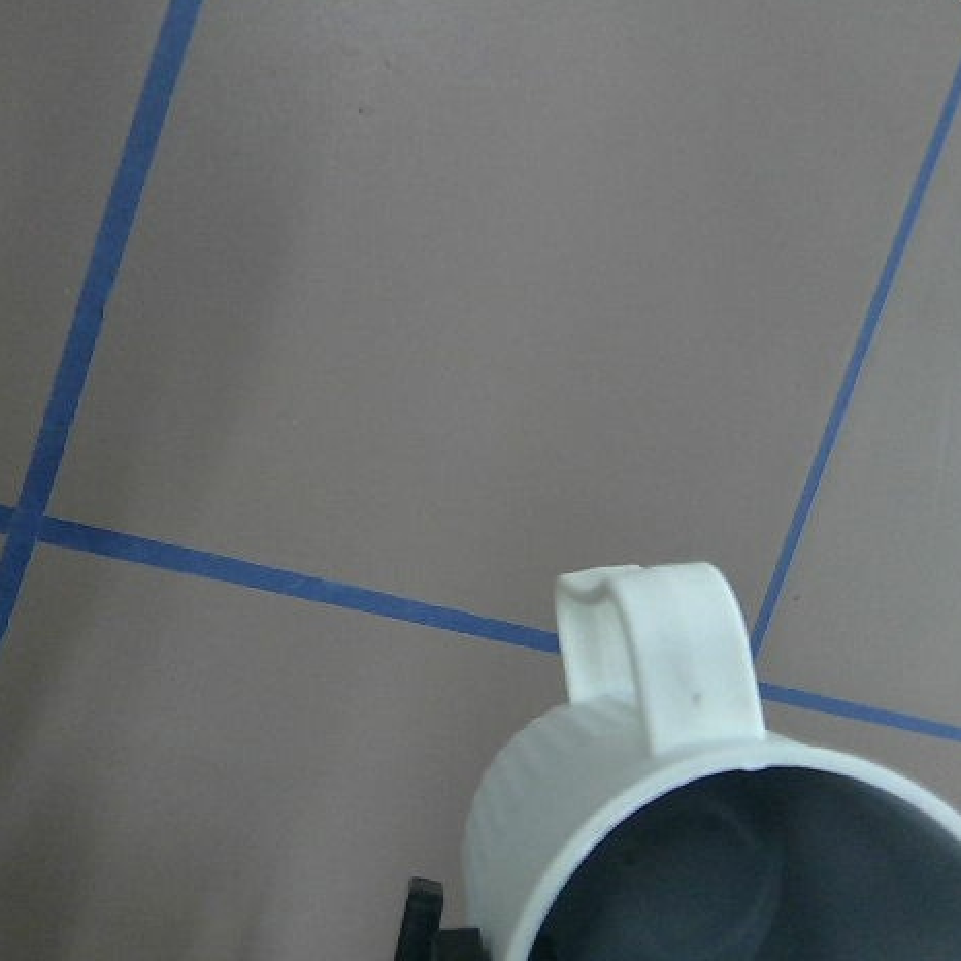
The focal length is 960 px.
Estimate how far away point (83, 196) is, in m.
0.330
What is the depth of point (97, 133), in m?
0.328
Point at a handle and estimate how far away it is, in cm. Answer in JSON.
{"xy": [652, 640], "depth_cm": 18.3}
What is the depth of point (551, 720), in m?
0.215
